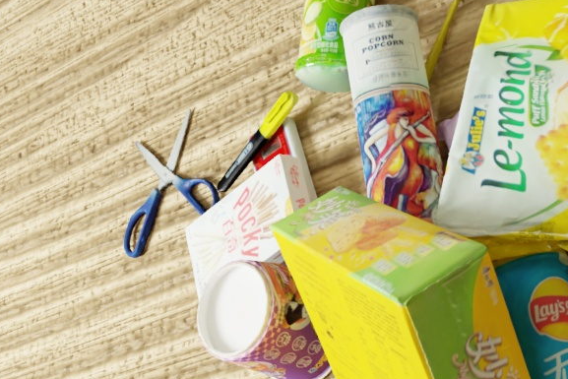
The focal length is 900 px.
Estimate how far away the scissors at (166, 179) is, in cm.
96.9
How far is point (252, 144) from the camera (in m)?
0.880
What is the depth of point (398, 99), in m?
0.734
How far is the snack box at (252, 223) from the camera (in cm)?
85.4
